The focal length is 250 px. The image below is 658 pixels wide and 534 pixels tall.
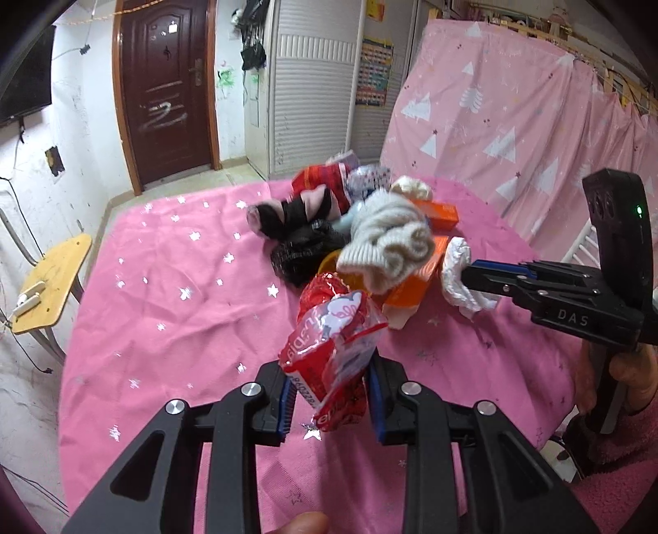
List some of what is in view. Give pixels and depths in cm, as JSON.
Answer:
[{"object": "yellow cup", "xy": [329, 265], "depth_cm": 18.1}, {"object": "knotted cream knit garment", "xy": [391, 247], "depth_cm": 14.4}, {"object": "orange cardboard box", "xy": [415, 284], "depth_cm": 16.2}, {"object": "crinkled red-and-white plastic snack wrapper", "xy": [335, 349], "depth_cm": 7.7}, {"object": "black crumpled bag", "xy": [304, 255], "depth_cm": 18.6}, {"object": "pink star-printed tablecloth", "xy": [173, 312], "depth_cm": 17.0}]

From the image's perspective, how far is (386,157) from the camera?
5.299ft

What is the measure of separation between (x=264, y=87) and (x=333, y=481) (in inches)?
78.52

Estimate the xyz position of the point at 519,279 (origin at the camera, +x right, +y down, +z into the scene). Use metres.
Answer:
(0.122, -0.001, 0.130)

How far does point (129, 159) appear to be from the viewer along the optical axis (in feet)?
4.91

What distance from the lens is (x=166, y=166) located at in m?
1.82

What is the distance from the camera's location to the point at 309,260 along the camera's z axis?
0.19 m

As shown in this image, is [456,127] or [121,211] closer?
[456,127]

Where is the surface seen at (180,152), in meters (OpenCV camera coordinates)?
(-1.390, -1.179, 1.811)

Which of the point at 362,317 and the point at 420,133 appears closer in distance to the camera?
the point at 362,317

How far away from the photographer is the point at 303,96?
1513 millimetres

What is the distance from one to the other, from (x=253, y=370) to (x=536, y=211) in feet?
4.58

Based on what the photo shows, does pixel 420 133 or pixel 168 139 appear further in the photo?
pixel 168 139

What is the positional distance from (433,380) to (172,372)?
17.8cm

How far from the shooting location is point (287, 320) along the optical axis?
179 millimetres

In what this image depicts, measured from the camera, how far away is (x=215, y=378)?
0.14 meters

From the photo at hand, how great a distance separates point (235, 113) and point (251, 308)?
2395mm

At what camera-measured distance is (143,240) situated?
0.23m
